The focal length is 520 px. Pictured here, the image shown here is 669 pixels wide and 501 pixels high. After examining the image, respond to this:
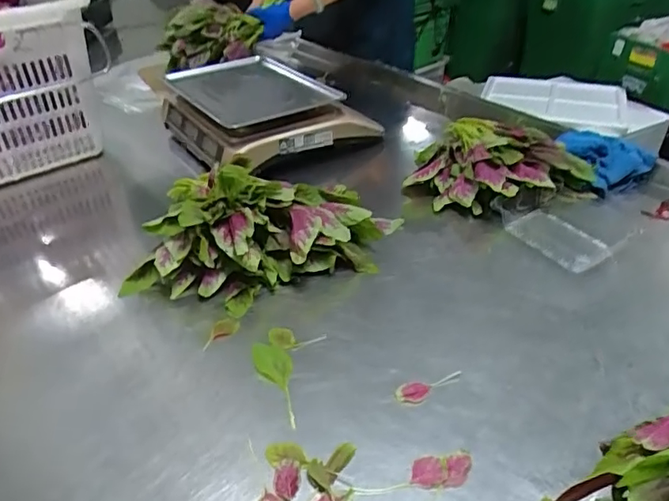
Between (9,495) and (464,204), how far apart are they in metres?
0.689

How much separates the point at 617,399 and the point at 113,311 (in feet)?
2.010

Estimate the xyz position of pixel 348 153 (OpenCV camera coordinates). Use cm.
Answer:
(2.7, -19.1, 103.0)

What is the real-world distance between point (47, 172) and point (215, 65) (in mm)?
388

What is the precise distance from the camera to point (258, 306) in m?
0.685

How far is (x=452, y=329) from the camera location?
0.641m

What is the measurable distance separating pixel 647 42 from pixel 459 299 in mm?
2331

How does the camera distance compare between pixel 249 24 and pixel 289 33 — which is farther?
pixel 289 33

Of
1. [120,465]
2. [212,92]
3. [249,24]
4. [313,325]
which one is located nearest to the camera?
[120,465]

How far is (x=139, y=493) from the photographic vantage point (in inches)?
18.65

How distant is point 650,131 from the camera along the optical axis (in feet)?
6.723

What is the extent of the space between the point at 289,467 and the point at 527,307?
37.7 centimetres

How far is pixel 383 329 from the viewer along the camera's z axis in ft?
2.123

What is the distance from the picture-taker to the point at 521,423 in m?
0.537

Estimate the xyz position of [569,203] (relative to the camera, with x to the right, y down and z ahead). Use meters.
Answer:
(0.396, -0.079, 0.879)

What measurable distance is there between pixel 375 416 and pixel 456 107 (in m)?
0.894

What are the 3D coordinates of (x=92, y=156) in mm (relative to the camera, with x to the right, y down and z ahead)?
(-475, -185, 1024)

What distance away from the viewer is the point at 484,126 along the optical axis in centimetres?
95.0

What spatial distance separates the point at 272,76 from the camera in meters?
1.077

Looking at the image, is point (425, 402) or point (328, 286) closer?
point (425, 402)

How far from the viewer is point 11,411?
56.7 centimetres

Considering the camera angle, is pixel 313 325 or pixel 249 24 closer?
pixel 313 325

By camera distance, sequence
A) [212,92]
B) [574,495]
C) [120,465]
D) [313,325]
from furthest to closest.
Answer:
[212,92] > [313,325] > [120,465] > [574,495]
